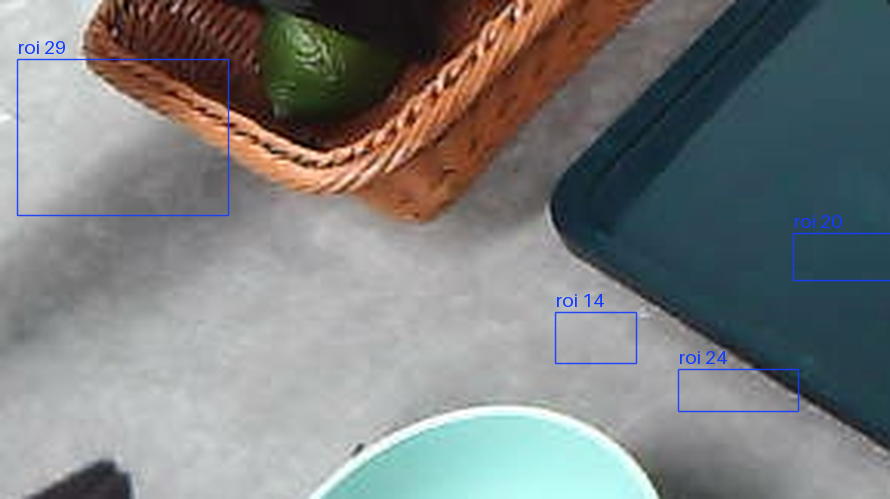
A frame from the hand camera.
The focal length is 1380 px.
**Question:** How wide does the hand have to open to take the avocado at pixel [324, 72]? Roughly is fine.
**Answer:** 5 cm

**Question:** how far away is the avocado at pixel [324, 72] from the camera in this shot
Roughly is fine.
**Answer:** 53 cm

